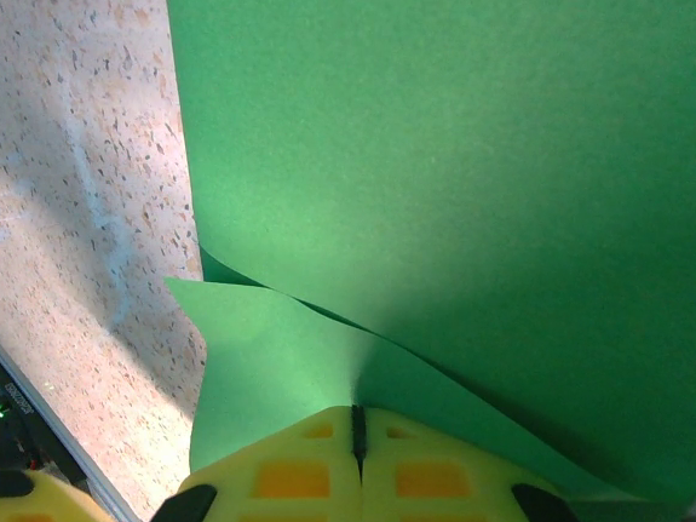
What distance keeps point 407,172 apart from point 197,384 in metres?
0.107

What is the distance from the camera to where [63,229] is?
6.85 inches

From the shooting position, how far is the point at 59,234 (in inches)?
7.05

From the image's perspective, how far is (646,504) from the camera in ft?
0.196

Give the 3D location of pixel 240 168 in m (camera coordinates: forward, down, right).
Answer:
(0.086, -0.017, -0.020)

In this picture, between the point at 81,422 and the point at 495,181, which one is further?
the point at 81,422

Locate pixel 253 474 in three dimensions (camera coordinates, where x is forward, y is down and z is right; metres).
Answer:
(0.067, 0.030, -0.013)

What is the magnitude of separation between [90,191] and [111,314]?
5.0 centimetres

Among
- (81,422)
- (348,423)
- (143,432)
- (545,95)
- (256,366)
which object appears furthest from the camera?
(81,422)

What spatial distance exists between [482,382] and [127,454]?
0.223 metres

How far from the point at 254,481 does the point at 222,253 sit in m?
0.051

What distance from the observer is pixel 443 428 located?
0.078m

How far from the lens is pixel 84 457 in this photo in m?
0.322

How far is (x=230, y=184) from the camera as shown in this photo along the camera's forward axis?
3.55 inches

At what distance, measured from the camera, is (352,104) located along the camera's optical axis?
0.066 m

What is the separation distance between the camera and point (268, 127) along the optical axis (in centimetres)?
7.8

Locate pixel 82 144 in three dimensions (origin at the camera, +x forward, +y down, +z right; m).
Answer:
(0.135, -0.033, -0.076)

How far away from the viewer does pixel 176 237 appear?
0.118 metres

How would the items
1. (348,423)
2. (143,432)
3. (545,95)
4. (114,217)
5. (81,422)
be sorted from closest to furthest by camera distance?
1. (545,95)
2. (348,423)
3. (114,217)
4. (143,432)
5. (81,422)

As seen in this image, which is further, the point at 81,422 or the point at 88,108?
the point at 81,422

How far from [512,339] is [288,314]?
1.76 inches

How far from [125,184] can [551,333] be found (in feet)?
0.368

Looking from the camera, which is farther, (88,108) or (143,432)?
(143,432)
